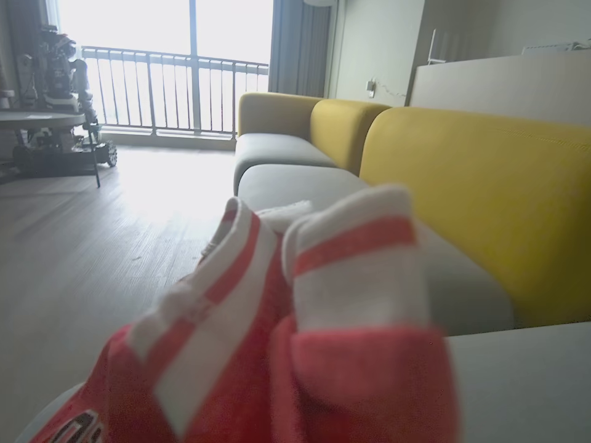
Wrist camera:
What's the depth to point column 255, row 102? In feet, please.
8.0 ft.
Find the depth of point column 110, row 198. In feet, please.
5.9 ft.
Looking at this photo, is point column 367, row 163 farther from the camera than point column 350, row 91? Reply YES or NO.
NO.
